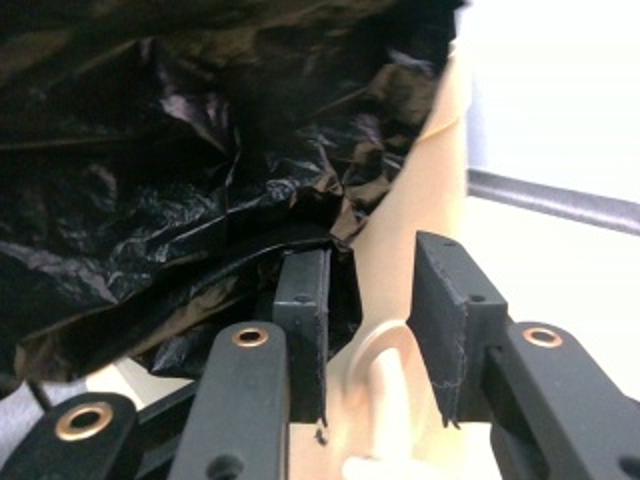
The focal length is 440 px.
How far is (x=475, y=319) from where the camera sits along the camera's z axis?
76 millimetres

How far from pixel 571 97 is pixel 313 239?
1744 millimetres

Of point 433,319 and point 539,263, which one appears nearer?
point 433,319

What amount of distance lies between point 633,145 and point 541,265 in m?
1.25

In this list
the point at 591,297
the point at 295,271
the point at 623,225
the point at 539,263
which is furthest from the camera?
the point at 623,225

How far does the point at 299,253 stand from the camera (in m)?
0.10

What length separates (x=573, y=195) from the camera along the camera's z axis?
166.8 centimetres

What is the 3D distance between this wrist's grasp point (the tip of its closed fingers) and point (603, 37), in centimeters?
165.0

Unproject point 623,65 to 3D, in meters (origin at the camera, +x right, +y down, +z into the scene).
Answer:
(0.959, -0.554, 1.331)

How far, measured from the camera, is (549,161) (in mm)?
1697

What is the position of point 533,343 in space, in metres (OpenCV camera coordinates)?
(0.034, 0.017, 0.069)

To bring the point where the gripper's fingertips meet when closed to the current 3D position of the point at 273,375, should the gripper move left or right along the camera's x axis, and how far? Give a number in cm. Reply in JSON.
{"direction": "left", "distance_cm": 1.9}

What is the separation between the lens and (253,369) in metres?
0.06

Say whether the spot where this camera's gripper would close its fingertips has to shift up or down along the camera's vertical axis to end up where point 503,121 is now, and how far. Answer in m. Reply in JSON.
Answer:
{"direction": "up", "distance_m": 0.506}

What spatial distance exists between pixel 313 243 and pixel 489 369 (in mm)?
46

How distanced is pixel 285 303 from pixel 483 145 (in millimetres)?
2047

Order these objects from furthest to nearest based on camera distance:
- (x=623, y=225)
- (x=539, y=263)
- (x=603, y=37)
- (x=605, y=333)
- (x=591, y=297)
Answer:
(x=623, y=225), (x=603, y=37), (x=539, y=263), (x=591, y=297), (x=605, y=333)

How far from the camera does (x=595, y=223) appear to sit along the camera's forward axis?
61.54 inches

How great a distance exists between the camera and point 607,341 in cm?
38.5

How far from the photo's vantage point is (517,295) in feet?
1.54

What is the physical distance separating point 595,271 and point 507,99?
1469 mm

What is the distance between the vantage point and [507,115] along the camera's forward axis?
1.76 m

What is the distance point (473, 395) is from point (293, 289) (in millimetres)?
39

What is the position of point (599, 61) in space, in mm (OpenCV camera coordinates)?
(915, -587, 1382)

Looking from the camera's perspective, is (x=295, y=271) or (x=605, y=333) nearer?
(x=295, y=271)

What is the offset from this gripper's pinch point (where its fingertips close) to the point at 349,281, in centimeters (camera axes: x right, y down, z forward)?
(-0.5, 0.4, 0.1)

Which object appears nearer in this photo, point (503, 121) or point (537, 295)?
point (537, 295)
